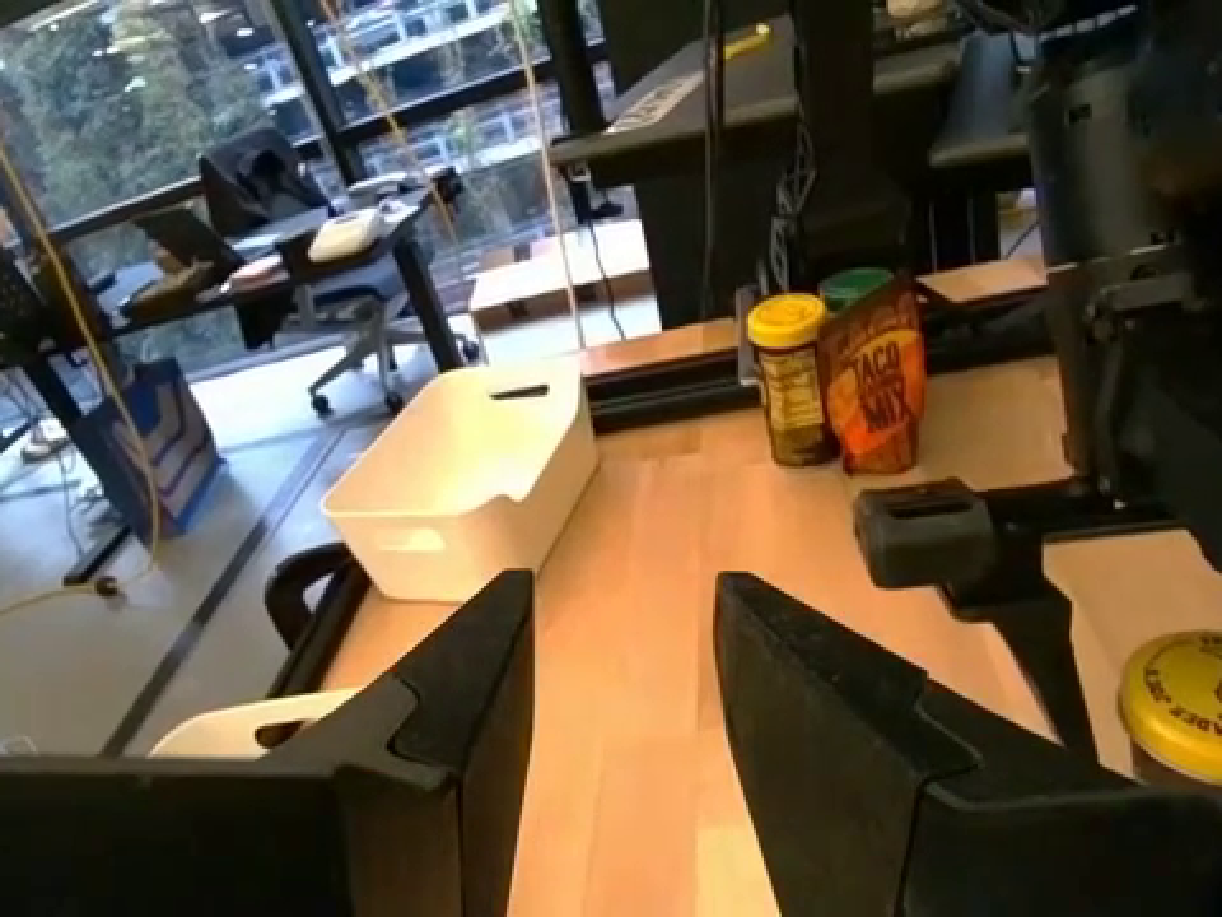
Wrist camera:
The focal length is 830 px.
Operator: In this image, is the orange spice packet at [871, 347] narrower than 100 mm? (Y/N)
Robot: Y
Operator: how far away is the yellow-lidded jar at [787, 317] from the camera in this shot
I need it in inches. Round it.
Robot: Somewhere near 20 in.
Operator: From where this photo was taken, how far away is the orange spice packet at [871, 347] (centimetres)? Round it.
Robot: Around 49 cm.
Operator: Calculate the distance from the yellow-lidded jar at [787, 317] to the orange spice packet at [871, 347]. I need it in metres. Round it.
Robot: Just about 0.05 m.
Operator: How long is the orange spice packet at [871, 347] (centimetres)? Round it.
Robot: around 11 cm
